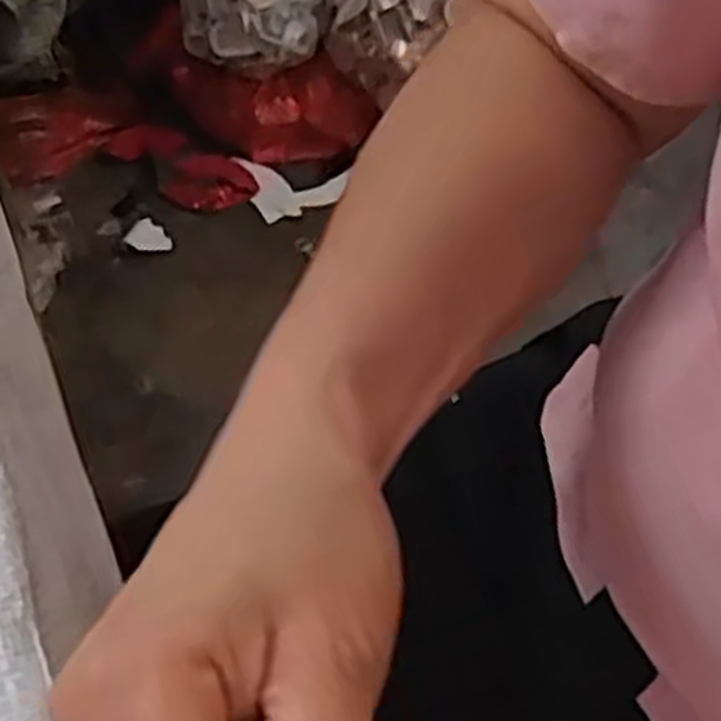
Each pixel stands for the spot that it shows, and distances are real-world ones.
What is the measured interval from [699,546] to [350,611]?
0.404 ft

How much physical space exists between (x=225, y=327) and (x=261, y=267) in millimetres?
89

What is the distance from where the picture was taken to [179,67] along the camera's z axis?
1.299 metres

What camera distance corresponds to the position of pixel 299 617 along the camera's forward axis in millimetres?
191

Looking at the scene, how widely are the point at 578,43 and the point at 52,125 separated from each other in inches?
42.17

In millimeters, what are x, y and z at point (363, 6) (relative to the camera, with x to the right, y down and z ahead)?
(2, -422, 1214)

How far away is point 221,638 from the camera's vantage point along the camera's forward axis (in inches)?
7.34

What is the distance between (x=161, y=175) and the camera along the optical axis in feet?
4.388

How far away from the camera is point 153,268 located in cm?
122.3

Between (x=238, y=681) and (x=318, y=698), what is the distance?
15 millimetres

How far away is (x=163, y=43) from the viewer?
1.281 meters

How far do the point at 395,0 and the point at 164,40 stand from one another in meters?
0.302

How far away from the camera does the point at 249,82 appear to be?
1.271m

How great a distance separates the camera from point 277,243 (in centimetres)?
123.3

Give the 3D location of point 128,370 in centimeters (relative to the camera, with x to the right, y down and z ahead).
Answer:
(-26.1, 1.0, 114.5)

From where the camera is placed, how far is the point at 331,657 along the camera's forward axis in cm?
18.9

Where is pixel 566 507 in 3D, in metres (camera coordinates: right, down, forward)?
(0.074, 0.053, 0.382)
